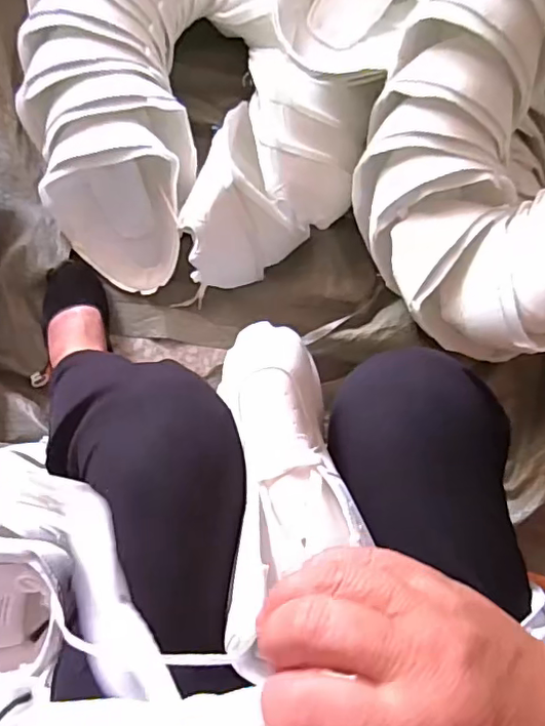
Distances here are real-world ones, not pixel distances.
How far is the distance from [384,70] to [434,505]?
1.914 feet

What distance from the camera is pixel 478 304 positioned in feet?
2.313

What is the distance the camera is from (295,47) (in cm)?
75.4

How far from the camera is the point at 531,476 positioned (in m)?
0.822

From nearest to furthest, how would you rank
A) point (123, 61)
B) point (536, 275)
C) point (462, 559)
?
point (462, 559) → point (536, 275) → point (123, 61)

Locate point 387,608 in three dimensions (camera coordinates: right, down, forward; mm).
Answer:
(41, 89, 197)

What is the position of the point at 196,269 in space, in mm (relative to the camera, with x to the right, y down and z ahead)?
(-100, -116, 784)

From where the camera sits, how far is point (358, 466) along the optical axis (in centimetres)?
38.9

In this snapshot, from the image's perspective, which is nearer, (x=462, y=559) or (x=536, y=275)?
(x=462, y=559)

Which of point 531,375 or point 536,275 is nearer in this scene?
point 536,275

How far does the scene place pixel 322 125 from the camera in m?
0.800

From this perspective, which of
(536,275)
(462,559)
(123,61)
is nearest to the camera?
(462,559)

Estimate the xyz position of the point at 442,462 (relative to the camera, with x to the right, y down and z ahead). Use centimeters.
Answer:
(11.6, 7.1, 38.4)

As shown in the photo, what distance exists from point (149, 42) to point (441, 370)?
633mm

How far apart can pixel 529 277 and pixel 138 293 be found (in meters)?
0.525

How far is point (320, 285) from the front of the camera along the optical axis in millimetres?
868

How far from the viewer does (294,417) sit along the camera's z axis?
0.371 meters

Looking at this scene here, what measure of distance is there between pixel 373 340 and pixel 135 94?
0.439 meters

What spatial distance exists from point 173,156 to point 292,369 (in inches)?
19.38

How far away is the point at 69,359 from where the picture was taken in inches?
29.09

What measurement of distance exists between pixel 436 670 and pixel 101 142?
75.9 cm

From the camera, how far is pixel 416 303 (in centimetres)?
72.5
